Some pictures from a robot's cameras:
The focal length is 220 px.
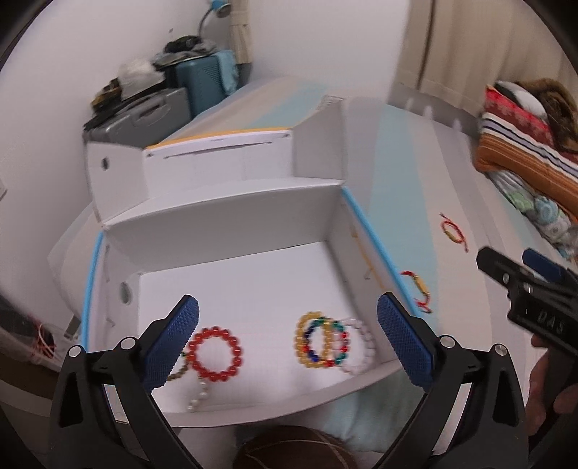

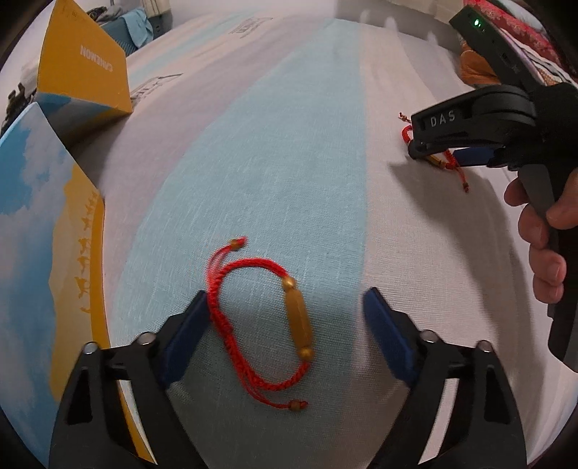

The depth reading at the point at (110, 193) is 15.2 centimetres.
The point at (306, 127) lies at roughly 18.8 centimetres from the camera.
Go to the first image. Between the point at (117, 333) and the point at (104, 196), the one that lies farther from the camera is the point at (104, 196).
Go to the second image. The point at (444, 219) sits 13.8 centimetres from the camera.
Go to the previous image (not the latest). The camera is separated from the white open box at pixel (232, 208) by 27.4 centimetres.
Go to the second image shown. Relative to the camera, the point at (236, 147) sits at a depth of 17.2 centimetres.
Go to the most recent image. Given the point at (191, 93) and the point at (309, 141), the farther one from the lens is the point at (191, 93).
